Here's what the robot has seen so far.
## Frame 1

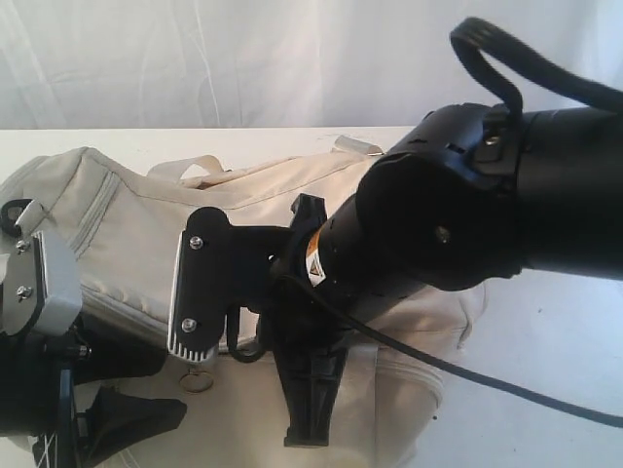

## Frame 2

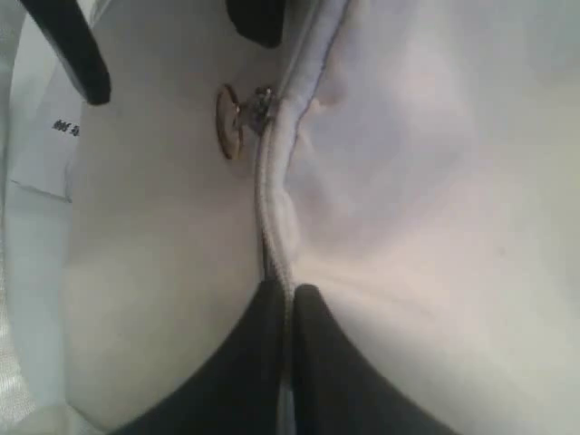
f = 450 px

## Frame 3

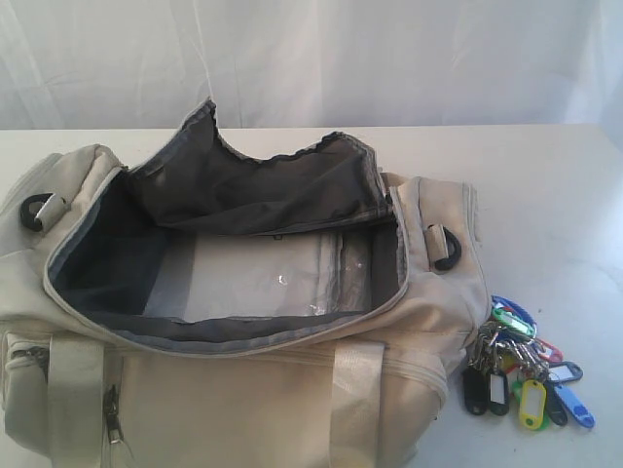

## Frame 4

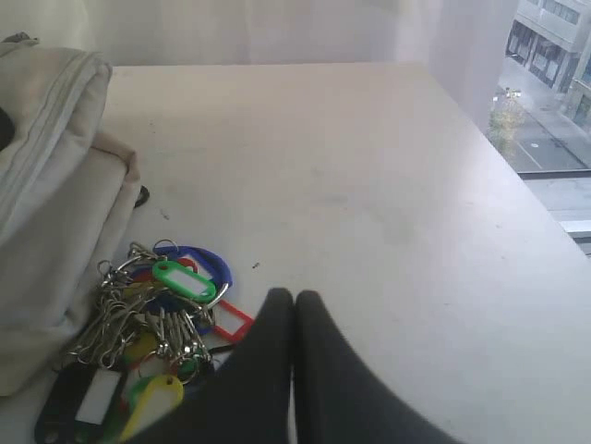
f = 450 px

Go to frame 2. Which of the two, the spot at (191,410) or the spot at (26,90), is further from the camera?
Given the spot at (191,410) and the spot at (26,90), the farther one from the lens is the spot at (26,90).

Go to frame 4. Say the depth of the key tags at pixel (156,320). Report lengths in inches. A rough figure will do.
Seen from the camera, the key tags at pixel (156,320) lies at a depth of 11 in.

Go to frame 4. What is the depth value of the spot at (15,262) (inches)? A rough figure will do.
The distance from the camera to the spot at (15,262) is 11 in.

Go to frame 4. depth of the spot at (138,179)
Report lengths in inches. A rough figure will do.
The camera sees the spot at (138,179) at a depth of 16 in.

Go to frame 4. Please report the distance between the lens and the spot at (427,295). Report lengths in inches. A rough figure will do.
The spot at (427,295) is at a depth of 13 in.

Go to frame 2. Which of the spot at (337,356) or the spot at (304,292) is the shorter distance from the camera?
Weighing the spot at (337,356) against the spot at (304,292) for camera distance, the nearer is the spot at (337,356).

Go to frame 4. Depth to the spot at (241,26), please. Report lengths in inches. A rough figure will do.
Along the camera's viewing axis, the spot at (241,26) is 29 in out.

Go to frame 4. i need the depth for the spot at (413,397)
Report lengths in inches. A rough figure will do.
Seen from the camera, the spot at (413,397) lies at a depth of 11 in.

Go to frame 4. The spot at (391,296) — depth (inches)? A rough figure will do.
Along the camera's viewing axis, the spot at (391,296) is 13 in out.

